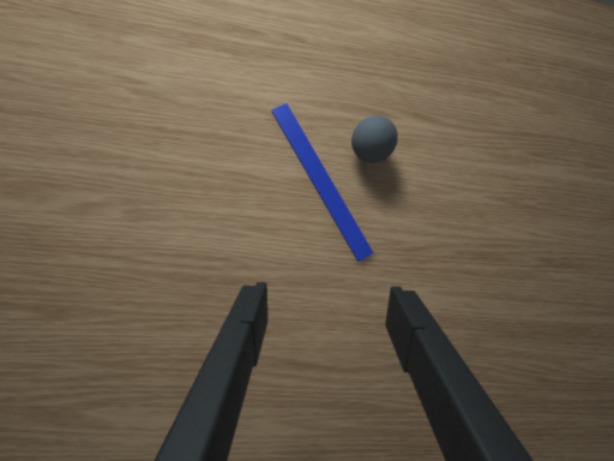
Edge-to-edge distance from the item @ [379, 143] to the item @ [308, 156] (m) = 0.032
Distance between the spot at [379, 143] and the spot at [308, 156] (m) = 0.068
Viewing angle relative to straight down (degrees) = 11
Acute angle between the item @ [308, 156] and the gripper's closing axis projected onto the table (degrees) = 58
